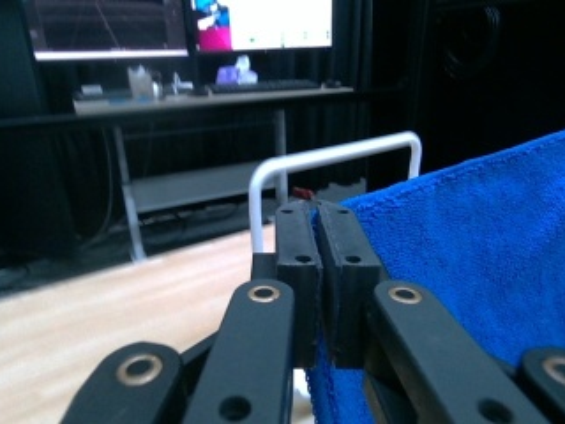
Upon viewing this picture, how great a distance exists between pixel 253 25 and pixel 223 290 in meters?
1.45

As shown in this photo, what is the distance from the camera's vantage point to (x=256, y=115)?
2.21 metres

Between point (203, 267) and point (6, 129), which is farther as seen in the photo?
point (6, 129)

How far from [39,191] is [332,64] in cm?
178.2

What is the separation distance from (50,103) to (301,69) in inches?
52.98

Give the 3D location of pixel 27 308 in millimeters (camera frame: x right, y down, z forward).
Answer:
(-282, 106, 412)

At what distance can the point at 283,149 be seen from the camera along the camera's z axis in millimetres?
1862

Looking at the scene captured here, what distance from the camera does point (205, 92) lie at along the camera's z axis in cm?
133.6

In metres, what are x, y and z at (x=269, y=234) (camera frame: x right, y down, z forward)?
(-0.020, 0.033, 0.574)

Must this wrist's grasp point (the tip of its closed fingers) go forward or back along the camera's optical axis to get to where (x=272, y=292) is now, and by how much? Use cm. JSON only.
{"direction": "back", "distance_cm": 4.0}

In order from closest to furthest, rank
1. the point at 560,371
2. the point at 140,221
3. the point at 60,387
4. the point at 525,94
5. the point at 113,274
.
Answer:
the point at 560,371 < the point at 60,387 < the point at 113,274 < the point at 525,94 < the point at 140,221

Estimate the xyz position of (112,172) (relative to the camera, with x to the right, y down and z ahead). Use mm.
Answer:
(-841, -196, 1858)

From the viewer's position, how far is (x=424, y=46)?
1.39 metres

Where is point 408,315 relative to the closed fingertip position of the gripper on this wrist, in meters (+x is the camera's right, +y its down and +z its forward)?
(0.014, 0.011, -0.047)

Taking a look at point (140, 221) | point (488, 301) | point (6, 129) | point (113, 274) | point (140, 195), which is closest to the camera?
point (488, 301)

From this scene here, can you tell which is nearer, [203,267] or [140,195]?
[203,267]

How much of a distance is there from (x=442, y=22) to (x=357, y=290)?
5.279ft

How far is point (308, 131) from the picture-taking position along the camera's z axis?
2.48 meters

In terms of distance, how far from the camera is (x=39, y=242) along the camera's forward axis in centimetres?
151.9

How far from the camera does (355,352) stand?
0.269 feet

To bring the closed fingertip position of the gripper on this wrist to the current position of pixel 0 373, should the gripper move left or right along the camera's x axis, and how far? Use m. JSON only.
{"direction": "left", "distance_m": 0.256}

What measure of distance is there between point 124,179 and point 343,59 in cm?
157.8

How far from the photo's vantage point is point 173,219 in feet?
7.05

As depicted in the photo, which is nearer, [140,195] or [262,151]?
[140,195]

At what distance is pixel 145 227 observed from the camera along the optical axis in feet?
6.79

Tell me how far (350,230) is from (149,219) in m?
2.15

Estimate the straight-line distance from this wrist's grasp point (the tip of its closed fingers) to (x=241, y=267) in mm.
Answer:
387
